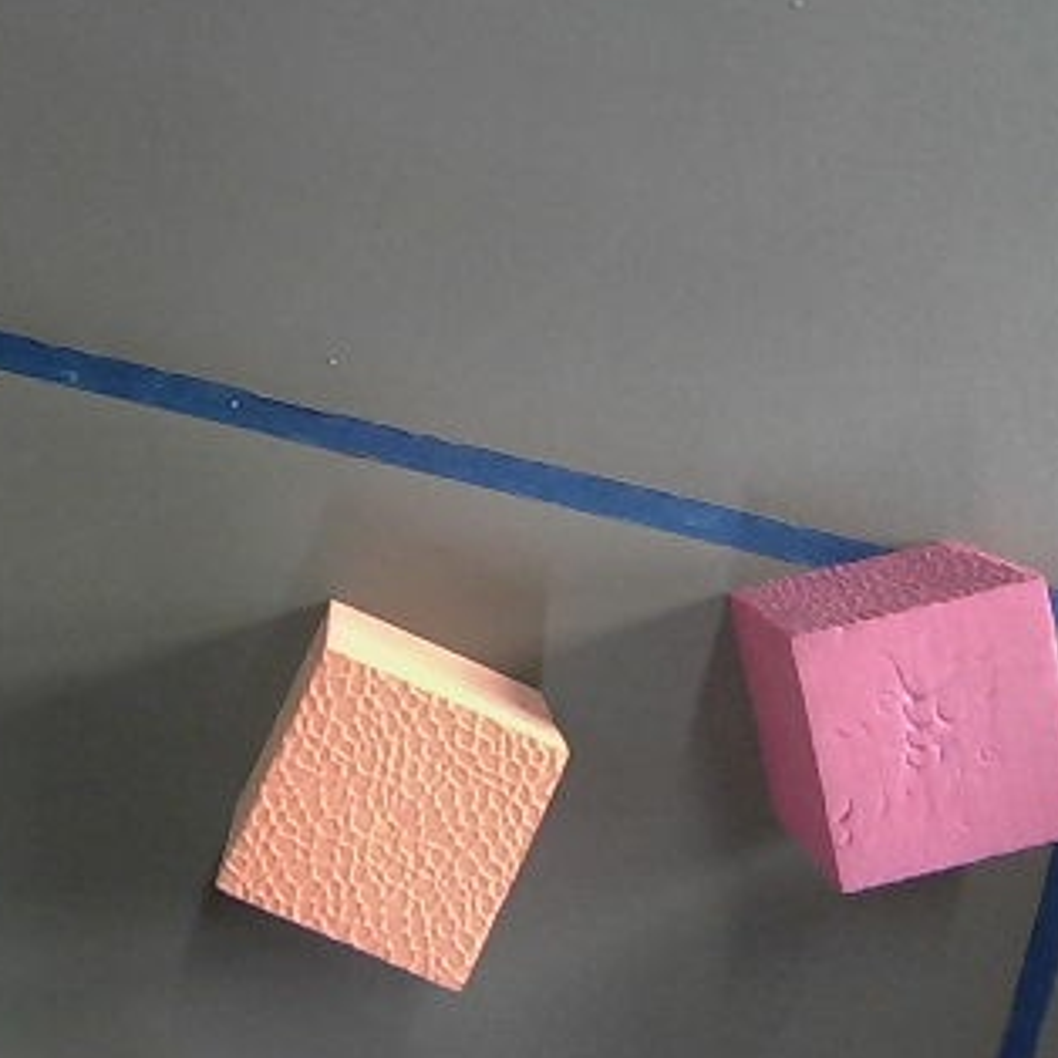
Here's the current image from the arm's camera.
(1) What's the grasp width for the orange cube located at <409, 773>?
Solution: 62 millimetres.
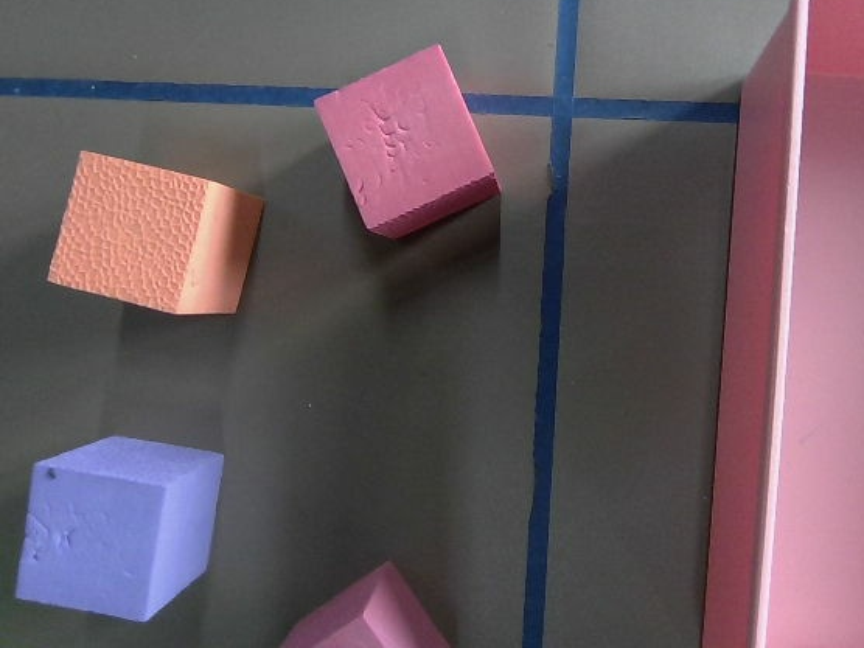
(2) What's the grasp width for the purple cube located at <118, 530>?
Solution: 82 millimetres.
